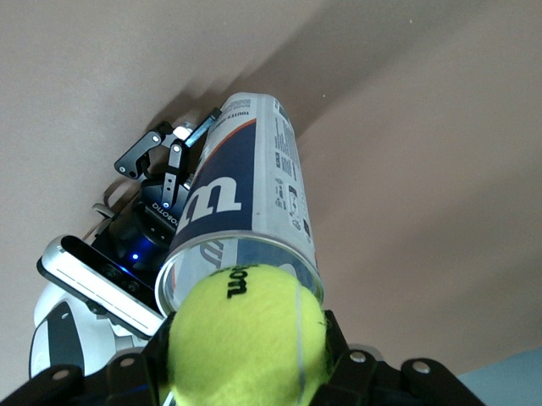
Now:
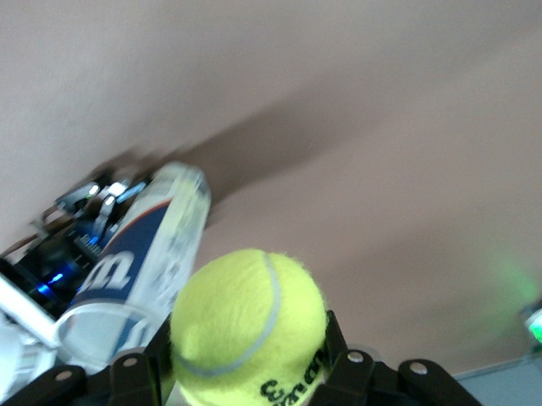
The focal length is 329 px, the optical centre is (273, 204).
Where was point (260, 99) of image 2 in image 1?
out of view
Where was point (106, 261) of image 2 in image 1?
[200, 193]
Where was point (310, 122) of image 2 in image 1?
out of view
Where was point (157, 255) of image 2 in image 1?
[264, 174]
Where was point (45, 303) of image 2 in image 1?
[128, 286]
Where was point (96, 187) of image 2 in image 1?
[156, 137]
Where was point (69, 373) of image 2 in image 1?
on the gripper
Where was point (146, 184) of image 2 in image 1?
[215, 118]
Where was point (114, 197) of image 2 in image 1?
[181, 142]
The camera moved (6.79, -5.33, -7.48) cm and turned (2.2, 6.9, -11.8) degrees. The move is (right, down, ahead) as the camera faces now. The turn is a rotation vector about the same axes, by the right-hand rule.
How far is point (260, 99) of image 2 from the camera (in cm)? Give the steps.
In image 1: out of view, so can't triangulate
Depth ≈ 32.7 cm
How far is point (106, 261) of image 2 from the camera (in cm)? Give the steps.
In image 1: (200, 193)
Lens distortion: small
Without the rotation = (200, 193) rotated by (-2.2, -6.9, 11.8) degrees = (160, 186)
Shift in y = 186 - 261 = -75 px
Pixels from centre = 186 - 204 = -18 px
Depth = (focal length · move down - pixels from centre · move ahead) / shift = (329 · (-5.33) - (-18) · (-7.48)) / (-75) = (-1753.57 - 134.64) / (-75) = -1888.21 / (-75) = 25.2 cm
